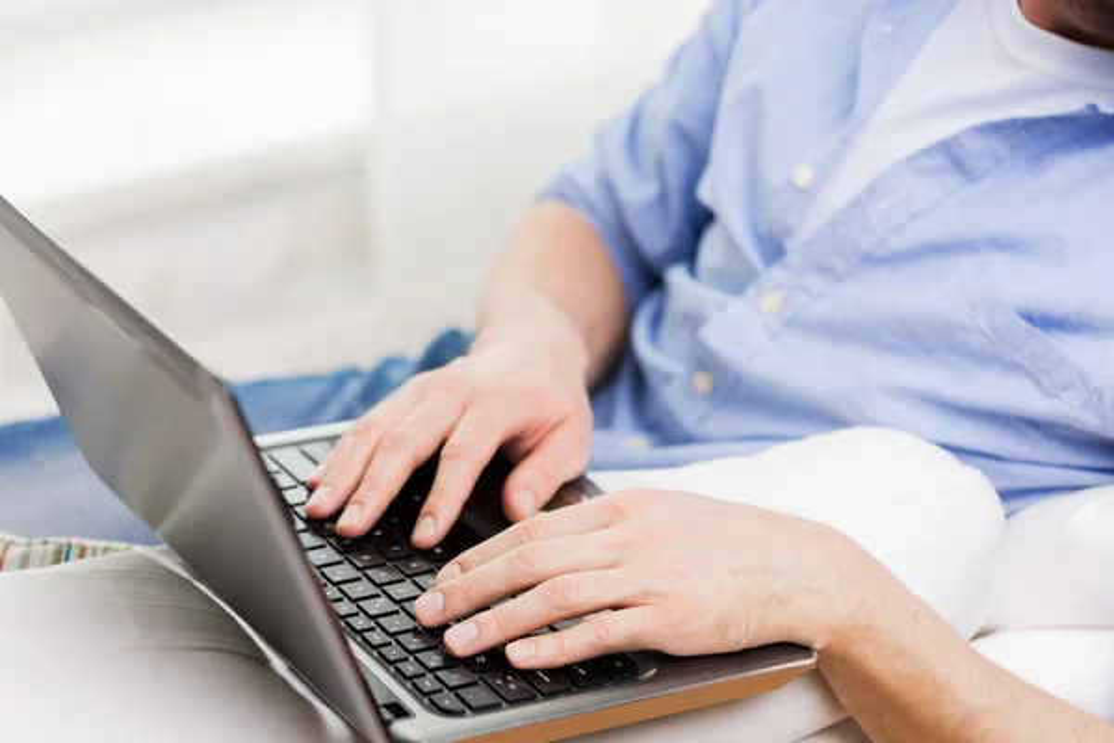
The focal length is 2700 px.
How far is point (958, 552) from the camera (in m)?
1.38
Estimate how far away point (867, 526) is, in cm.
138.1
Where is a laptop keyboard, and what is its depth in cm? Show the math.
Pixel: (394, 589)
Edges: (264, 463), (535, 701)
Apparent span = sqrt((535 - 264)^2 + (701 - 463)^2) = 361 px
True span ≈ 17.0 cm
Distance = focal length * true span / apparent span = 2700 * 17.0 / 361 = 127.1 cm
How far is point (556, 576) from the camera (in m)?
1.26
